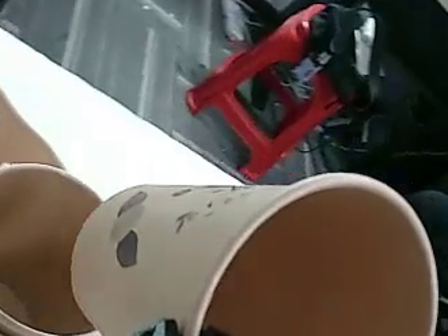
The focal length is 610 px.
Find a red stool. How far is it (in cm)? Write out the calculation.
Location: (284, 45)
Edges: (250, 49), (314, 125)
Span in pixels = √((314 - 250)² + (125 - 49)²) = 99 px
Real span ≈ 29.3 cm
Depth = focal length · real span / span in pixels = 610 · 29.3 / 99 = 180.5 cm
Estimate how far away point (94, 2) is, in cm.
181.3
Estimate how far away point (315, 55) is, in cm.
168.0
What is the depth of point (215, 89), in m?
1.885
